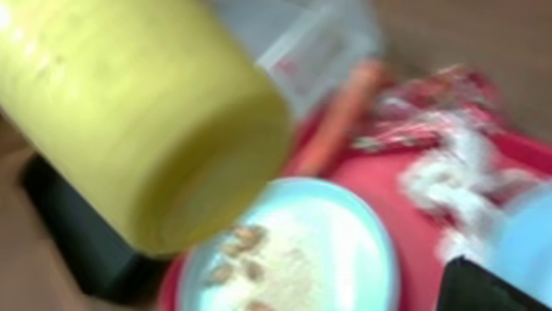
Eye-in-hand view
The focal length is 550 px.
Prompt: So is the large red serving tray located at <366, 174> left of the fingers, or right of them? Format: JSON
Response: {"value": "right"}

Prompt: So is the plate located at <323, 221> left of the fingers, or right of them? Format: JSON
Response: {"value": "right"}

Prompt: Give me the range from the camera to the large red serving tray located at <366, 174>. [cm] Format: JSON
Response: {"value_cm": 47.9}

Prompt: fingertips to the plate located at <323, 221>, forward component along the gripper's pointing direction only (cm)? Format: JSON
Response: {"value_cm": 30.1}

